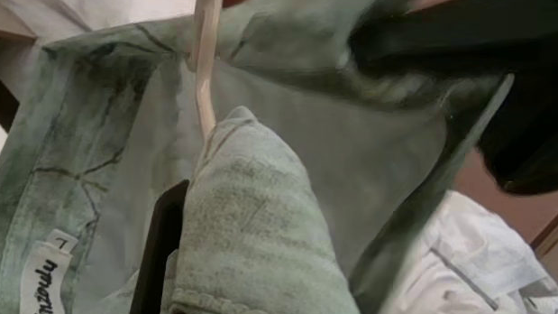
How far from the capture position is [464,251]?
4.164 feet

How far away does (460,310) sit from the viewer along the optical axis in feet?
3.44

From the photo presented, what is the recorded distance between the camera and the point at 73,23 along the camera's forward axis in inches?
59.83

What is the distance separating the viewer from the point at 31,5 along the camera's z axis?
1570 mm

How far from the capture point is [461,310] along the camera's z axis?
1.05 metres
